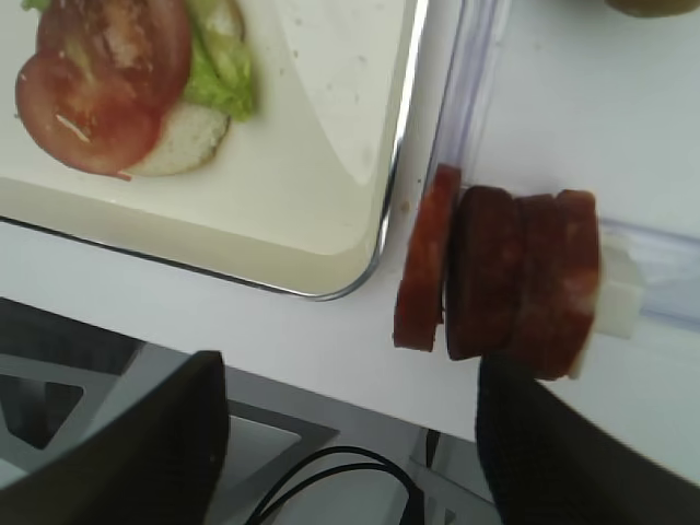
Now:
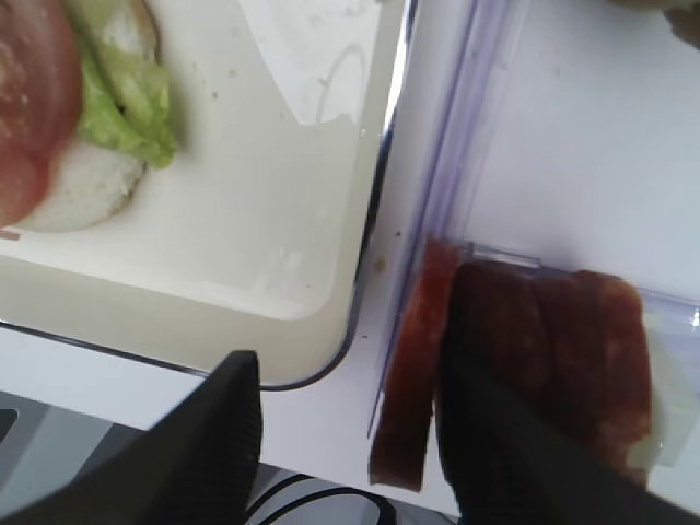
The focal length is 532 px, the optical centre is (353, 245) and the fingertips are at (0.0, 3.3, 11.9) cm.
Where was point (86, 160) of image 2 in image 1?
[187, 117]
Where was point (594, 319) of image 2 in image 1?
[559, 212]
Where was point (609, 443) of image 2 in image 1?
[567, 294]
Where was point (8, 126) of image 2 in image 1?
[134, 89]
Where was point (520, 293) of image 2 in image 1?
[505, 200]
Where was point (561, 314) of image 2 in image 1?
[535, 210]
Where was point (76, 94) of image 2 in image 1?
[186, 64]
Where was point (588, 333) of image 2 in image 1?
[554, 220]
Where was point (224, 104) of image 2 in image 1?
[288, 79]
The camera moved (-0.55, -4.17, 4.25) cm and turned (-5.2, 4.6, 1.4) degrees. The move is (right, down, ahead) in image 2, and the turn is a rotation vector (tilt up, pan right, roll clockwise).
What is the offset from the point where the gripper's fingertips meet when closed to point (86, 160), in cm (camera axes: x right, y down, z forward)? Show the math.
Same point in image 1: (187, 117)
Lens distortion: small
With the camera's turn undone = (187, 117) rotated by (5.2, -4.6, -1.4) degrees = (130, 65)
Disparity in y = 65 - 160 = -95 px
Pixels from centre = 65 - 245 = -180 px
Depth = (focal length * move down - pixels from centre * move ahead) / disparity = (532 * (-4.17) - (-180) * 4.25) / (-95) = (-2218.44 - (-765)) / (-95) = -1453.44 / (-95) = 15.3 cm
Right of the camera = (x - centre x) * depth / focal length = (86 - 353) * 15.3 / 532 = -7.7 cm
Down from the camera = (y - centre y) * depth / focal length = (160 - 245) * 15.3 / 532 = -2.4 cm
Offset = (right, down, depth) - fingertips = (-7.7, -2.4, 15.3) - (0.0, 3.3, 11.9) = (-7.7, -5.7, 3.4) cm
Between the fingers? no
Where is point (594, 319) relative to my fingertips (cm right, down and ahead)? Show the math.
Same point in image 1: (559, 212)
Lens distortion: small
With the camera's turn undone = (559, 212) rotated by (5.2, -4.6, -1.4) degrees = (512, 160)
Disparity in y = 160 - 319 = -159 px
Pixels from centre = 160 - 245 = -85 px
Depth = (focal length * move down - pixels from centre * move ahead) / disparity = (532 * (-4.17) - (-85) * 4.25) / (-159) = (-2218.44 - (-361.25)) / (-159) = -1857.19 / (-159) = 11.7 cm
Right of the camera = (x - centre x) * depth / focal length = (594 - 353) * 11.7 / 532 = 5.3 cm
Down from the camera = (y - centre y) * depth / focal length = (319 - 245) * 11.7 / 532 = 1.6 cm
Offset = (right, down, depth) - fingertips = (5.3, 1.6, 11.7) - (0.0, 3.3, 11.9) = (5.3, -1.7, -0.2) cm
Between the fingers? no
